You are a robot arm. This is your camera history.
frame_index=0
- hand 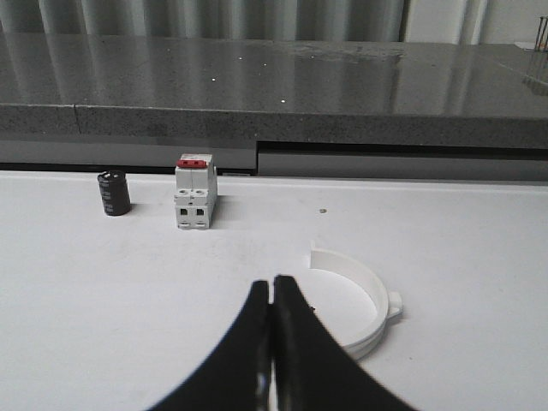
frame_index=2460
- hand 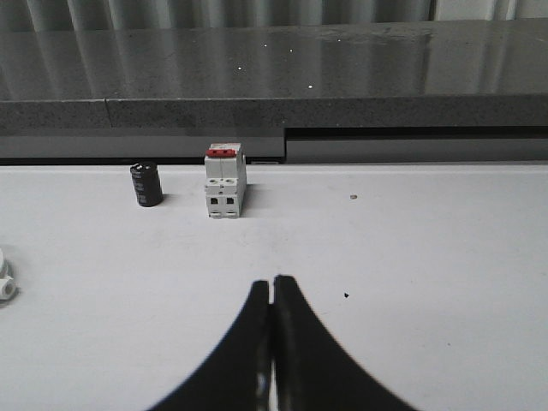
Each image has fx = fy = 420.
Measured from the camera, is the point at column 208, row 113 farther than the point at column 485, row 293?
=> Yes
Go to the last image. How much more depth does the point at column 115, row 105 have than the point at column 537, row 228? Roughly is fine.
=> 11 cm
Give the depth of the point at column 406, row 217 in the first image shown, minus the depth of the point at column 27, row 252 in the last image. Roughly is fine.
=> 7 cm
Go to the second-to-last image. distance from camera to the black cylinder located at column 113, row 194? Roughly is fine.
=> 48 cm
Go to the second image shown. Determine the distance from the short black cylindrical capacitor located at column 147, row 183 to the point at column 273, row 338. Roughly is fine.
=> 42 cm
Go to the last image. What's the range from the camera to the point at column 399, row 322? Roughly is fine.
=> 33 cm
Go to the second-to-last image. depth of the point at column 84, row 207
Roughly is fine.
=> 51 cm
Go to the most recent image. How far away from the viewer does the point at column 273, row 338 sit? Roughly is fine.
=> 9 cm
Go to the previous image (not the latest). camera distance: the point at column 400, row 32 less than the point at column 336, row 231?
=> No
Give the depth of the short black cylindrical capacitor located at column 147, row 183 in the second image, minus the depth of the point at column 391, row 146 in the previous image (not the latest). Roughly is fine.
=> -10 cm
